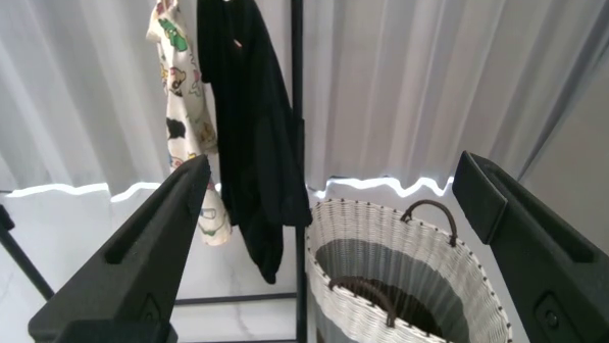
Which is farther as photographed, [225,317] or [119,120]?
[119,120]

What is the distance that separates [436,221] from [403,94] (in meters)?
0.61

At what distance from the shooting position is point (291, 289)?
1225mm

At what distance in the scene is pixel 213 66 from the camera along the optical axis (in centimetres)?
61.6

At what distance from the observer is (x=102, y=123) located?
145.4cm

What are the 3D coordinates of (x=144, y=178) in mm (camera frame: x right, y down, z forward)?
(-804, 32, 1668)

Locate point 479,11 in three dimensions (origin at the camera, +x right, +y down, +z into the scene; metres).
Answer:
(0.691, -0.629, 1.277)

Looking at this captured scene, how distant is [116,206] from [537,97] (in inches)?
79.63

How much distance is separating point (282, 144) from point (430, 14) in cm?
108.5

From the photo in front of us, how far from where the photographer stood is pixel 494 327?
68.5 centimetres

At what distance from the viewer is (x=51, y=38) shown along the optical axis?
122.9 cm

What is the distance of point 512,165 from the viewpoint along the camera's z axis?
171.4 cm

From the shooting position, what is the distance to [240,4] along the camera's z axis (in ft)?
1.70

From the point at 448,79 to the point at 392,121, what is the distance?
30.3 cm

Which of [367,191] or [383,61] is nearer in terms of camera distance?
[383,61]

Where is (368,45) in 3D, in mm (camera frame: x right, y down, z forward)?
(262, -514, 1338)

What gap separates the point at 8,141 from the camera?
148.1 cm

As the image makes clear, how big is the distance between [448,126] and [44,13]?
1.71 metres

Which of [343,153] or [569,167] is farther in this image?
[343,153]

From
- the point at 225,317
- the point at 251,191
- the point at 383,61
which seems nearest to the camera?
the point at 251,191

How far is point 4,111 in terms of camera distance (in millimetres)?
1403

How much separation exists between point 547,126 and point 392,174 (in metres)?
0.75

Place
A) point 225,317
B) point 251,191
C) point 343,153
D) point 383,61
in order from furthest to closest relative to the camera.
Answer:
point 343,153 > point 383,61 > point 225,317 > point 251,191
